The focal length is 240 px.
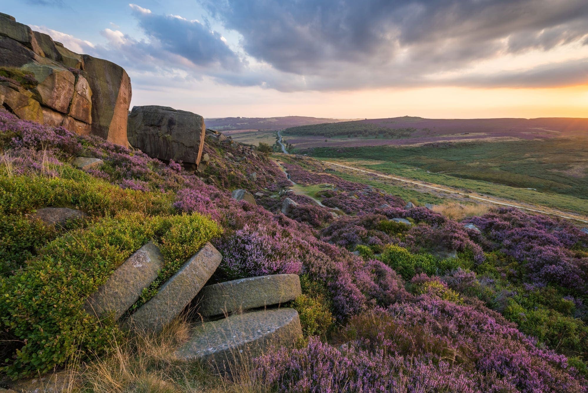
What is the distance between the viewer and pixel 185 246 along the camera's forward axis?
493cm

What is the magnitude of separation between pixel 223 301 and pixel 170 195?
4943 millimetres

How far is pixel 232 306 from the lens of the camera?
473cm

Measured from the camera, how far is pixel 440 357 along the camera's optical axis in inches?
153

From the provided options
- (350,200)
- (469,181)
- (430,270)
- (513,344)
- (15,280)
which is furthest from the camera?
(469,181)

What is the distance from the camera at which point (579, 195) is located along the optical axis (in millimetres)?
44469

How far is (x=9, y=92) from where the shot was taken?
1060 cm

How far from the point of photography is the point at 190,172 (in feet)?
62.6

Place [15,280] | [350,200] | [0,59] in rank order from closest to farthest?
[15,280] → [0,59] → [350,200]

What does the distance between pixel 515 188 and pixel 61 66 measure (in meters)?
68.1

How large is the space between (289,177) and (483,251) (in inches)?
1257

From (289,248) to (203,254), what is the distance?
250 cm

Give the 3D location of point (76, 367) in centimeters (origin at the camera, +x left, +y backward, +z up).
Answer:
(291, -322, -229)

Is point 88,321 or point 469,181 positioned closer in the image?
point 88,321

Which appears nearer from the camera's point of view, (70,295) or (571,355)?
(70,295)

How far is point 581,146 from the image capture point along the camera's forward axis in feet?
255

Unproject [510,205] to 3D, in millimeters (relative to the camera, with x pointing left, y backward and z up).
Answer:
(-31382, -34688, -1319)

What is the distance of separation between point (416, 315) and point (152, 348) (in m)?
5.36

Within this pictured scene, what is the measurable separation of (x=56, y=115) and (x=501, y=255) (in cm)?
2189

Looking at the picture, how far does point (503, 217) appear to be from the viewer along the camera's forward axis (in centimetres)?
1411

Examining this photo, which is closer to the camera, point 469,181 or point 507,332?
point 507,332

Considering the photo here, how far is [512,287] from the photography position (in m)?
7.94

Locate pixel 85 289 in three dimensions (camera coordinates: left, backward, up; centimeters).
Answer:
(310, -358, -139)
